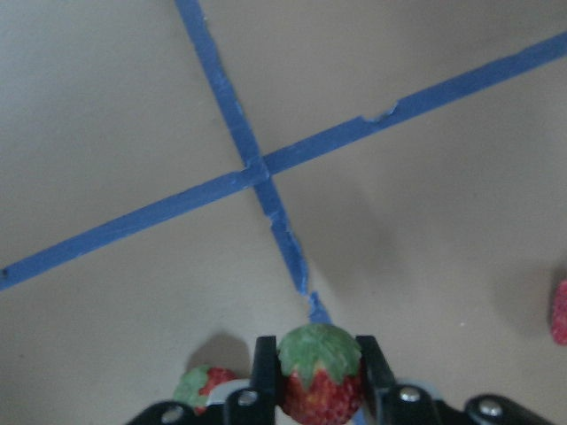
From where this photo was taken, how far away is point <481, 197>? Use inches. Leave out the unit.
Answer:
7.4
Give the depth of point <110, 133> relative to the camera. Use inches. Leave out the unit.
Answer:
7.6
How far from the camera would you say point <330, 261> is? Use inches. Leave out the unit.
Answer:
7.7
What's the depth of point <186, 64> in this frame? Use inches. Leave out the unit.
Answer:
7.4
how far apart point <110, 133> and point <125, 325>
Use inches. Leave out the unit.
Answer:
3.7
